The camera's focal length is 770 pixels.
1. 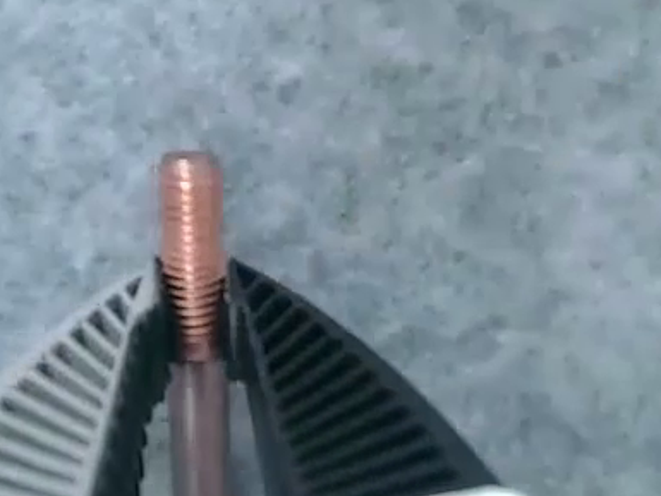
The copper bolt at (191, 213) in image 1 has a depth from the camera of 11.9 centimetres.
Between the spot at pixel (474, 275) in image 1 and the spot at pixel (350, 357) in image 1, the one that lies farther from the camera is the spot at pixel (474, 275) in image 1.
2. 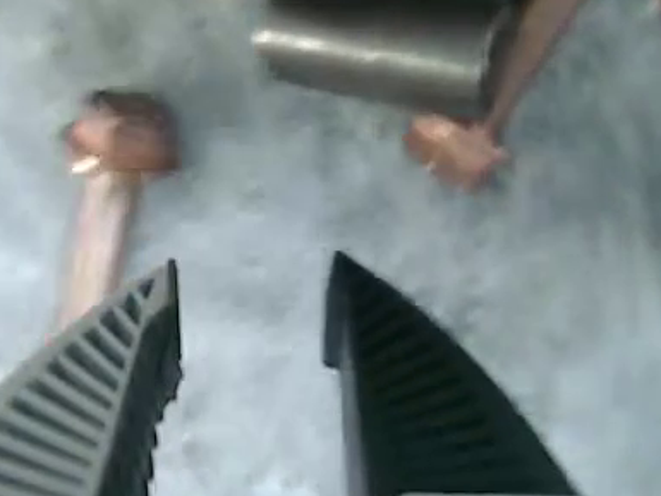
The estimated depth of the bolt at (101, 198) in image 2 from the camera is 13.3 centimetres.
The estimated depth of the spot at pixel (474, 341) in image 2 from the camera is 15.0 centimetres.
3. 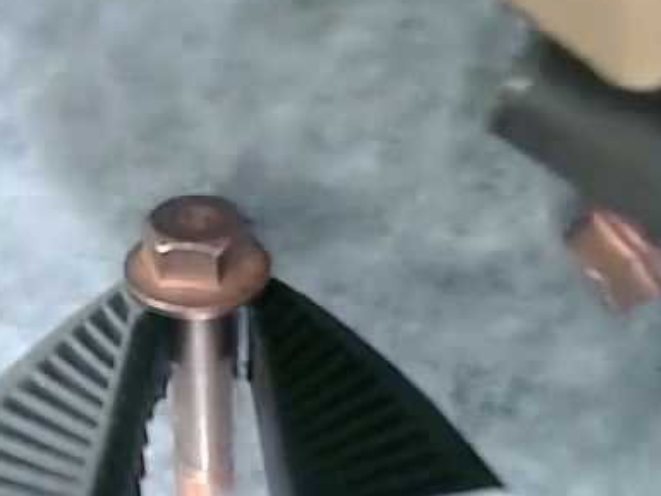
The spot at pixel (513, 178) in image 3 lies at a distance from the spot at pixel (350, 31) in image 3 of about 3.5 centimetres.
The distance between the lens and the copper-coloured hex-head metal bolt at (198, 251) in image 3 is 10.6 centimetres.
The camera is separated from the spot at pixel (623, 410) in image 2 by 16.0 centimetres.
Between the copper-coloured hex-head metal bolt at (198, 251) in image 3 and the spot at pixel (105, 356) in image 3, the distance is 1.9 centimetres.
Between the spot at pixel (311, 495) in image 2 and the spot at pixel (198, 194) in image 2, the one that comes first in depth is the spot at pixel (198, 194) in image 2.
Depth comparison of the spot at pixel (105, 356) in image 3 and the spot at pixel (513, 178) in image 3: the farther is the spot at pixel (513, 178) in image 3.
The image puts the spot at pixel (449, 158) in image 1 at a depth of 15.2 centimetres.
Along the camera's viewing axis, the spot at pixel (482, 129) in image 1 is 15.3 centimetres out.
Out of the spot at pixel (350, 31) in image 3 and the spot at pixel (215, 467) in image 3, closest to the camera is the spot at pixel (350, 31) in image 3.
